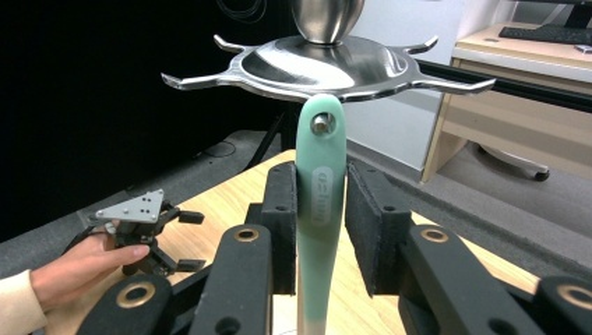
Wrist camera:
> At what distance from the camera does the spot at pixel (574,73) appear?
3 ft
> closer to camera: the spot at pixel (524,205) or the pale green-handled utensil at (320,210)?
The pale green-handled utensil at (320,210)
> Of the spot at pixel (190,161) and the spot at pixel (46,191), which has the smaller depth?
The spot at pixel (46,191)
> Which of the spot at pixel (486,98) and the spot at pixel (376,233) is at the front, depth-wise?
The spot at pixel (376,233)
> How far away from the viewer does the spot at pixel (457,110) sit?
5 ft
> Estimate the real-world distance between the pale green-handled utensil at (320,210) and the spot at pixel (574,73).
5 ft
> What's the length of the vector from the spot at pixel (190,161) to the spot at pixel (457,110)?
5 ft
